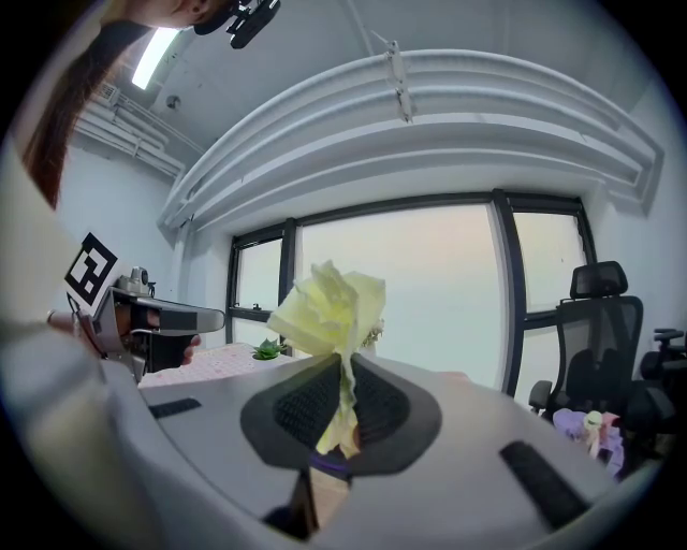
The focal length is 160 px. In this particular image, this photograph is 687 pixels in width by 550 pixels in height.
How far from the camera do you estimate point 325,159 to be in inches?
39.75

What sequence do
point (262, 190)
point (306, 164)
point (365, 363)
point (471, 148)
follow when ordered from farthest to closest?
point (262, 190)
point (306, 164)
point (471, 148)
point (365, 363)

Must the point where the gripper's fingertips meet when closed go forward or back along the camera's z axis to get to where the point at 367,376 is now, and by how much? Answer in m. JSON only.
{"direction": "back", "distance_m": 0.024}

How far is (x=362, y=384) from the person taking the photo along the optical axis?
0.285 feet

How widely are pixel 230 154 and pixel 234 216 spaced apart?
0.69m

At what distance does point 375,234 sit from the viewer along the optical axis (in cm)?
120.8

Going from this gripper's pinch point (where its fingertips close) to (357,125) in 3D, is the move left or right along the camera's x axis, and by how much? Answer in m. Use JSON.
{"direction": "right", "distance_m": 0.069}

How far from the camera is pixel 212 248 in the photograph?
150.8cm

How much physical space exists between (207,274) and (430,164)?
7.282 feet

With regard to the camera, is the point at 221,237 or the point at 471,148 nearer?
the point at 471,148

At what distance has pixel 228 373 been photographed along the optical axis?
55.0 cm

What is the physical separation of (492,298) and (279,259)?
5.763 feet

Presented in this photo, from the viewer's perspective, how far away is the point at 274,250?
1.53m

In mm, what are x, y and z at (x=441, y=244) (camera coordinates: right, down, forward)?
(659, -211, 1021)

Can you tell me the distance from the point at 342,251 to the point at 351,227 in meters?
0.22

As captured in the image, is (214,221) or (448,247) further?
(214,221)

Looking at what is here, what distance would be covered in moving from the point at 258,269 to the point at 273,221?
20.81 inches

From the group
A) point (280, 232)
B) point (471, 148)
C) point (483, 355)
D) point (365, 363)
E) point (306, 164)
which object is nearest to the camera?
point (365, 363)

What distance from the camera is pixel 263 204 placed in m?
1.23

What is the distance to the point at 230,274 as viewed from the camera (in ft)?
5.51

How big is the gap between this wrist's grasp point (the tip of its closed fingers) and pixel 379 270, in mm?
1079

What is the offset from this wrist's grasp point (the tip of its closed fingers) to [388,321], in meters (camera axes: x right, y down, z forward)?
(0.291, 0.272, 0.968)

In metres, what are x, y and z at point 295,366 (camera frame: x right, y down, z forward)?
(-0.030, 0.054, 0.085)

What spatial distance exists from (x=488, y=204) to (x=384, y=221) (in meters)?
0.81

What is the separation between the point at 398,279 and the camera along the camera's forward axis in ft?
3.59

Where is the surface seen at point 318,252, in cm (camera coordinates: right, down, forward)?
(-24.7, -18.8, 137.1)
